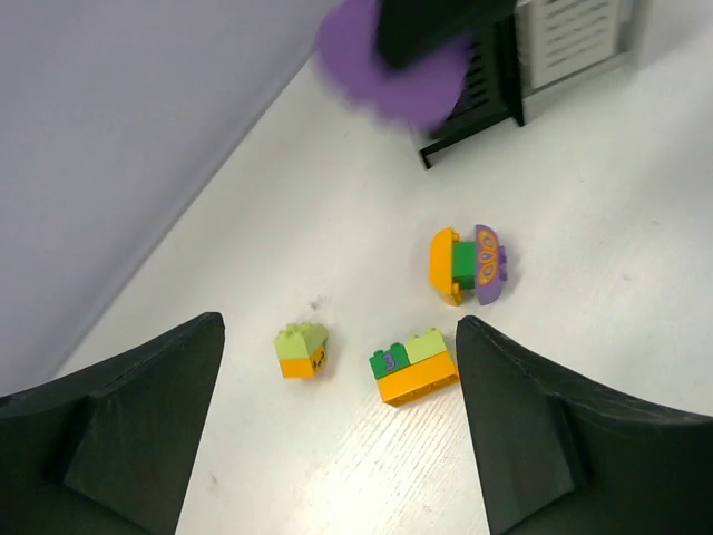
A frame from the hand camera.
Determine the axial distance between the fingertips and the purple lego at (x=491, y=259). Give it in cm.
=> 15.5 cm.
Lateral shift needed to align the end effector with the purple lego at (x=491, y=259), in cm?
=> 11.9 cm to the right.
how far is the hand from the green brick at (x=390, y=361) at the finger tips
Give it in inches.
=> About 8.5 in straight-line.
